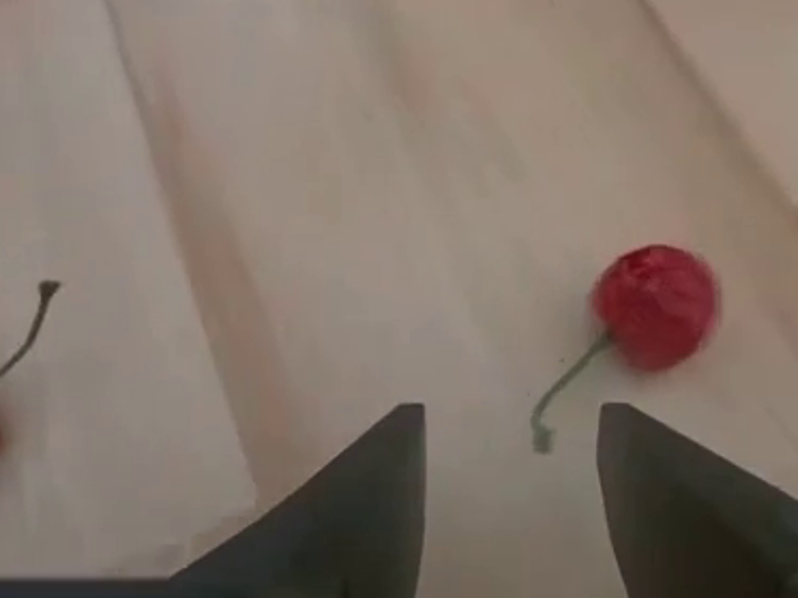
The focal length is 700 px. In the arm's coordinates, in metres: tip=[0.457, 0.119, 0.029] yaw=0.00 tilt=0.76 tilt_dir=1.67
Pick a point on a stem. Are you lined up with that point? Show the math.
Stem: pixel (575, 371)
Spot straight below the gripper: (523, 467)
Gap right in the image ≈ 0.012 m
Gap up in the image ≈ 0.020 m
Image right, in the arm's axes = (cos(yaw), sin(yaw)) = (cos(0.00), sin(0.00)) = (1.000, 0.000)
Image up, in the arm's axes = (-sin(yaw), cos(yaw)) = (0.000, 1.000)
Move = gap right · image right + gap up · image up = 0.012 · (1.000, 0.000) + 0.020 · (0.000, 1.000) = (0.012, 0.020) m
New position = tip + move = (0.457, 0.119) + (0.012, 0.020) = (0.469, 0.139) m
Length of the move = √(0.012² + 0.020²) = 0.023 m
Lined up (within 0.02 m)? 0.023 ≥ 0.02, so no
